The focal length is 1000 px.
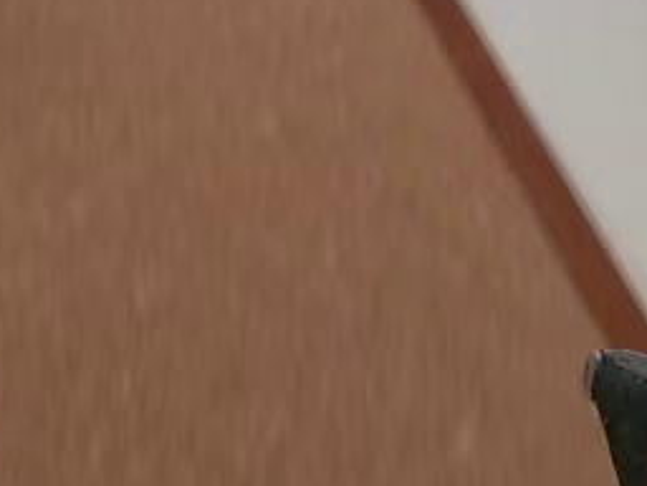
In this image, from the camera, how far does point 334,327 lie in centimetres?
24.8

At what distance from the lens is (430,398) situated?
0.242m

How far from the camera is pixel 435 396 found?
0.244 m

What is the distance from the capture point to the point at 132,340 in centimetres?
22.6

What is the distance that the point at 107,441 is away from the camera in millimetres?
207

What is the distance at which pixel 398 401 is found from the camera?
23.9 cm
